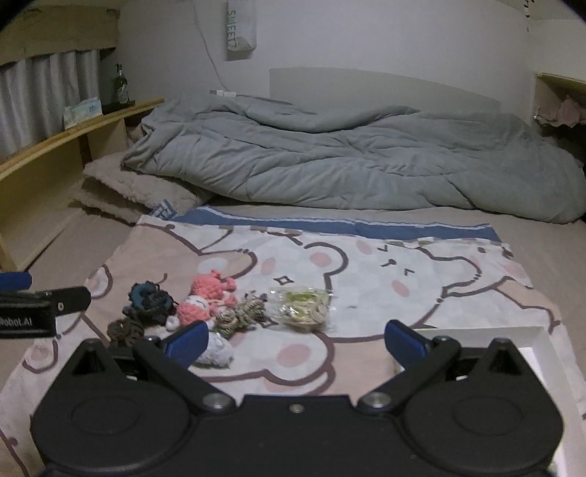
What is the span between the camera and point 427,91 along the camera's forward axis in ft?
3.186

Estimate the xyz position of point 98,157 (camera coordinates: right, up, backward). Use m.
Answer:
(-0.911, 0.444, -0.932)

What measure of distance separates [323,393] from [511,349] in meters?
0.291

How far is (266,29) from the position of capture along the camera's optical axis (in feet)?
2.936

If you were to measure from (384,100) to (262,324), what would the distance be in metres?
1.089

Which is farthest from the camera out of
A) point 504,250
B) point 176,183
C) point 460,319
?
point 176,183

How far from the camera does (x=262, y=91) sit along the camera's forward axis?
1077 millimetres

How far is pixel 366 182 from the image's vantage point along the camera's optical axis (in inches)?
29.40

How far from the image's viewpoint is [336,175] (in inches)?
29.45

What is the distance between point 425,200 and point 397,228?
18.9 centimetres

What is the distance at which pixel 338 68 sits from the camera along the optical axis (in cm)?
98.5

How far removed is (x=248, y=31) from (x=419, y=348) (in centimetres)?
126.3

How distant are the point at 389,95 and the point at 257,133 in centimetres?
63.4

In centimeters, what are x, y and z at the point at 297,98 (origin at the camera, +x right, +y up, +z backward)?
(-0.8, 69.6, -107.6)

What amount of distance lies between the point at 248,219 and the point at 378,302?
0.394 m

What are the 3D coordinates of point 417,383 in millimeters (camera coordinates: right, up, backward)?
(31, -34, -62)

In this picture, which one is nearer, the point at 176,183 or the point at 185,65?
the point at 176,183

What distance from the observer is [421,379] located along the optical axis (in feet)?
0.207

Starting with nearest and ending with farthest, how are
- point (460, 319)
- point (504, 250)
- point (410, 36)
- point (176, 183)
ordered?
point (460, 319)
point (504, 250)
point (176, 183)
point (410, 36)

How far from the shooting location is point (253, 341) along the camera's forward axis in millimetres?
388

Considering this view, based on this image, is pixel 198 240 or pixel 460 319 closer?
pixel 460 319

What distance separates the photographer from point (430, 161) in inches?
29.20

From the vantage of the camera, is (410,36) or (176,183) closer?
(176,183)
